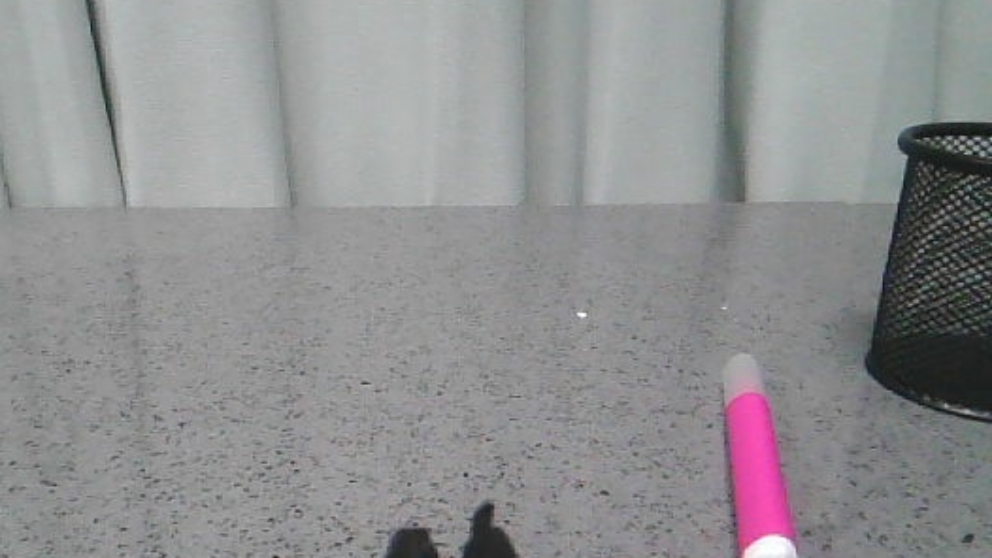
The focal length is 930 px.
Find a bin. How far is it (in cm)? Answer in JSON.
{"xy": [972, 276], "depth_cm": 33.8}
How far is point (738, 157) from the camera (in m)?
0.649
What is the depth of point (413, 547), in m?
0.104
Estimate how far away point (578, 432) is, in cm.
33.8
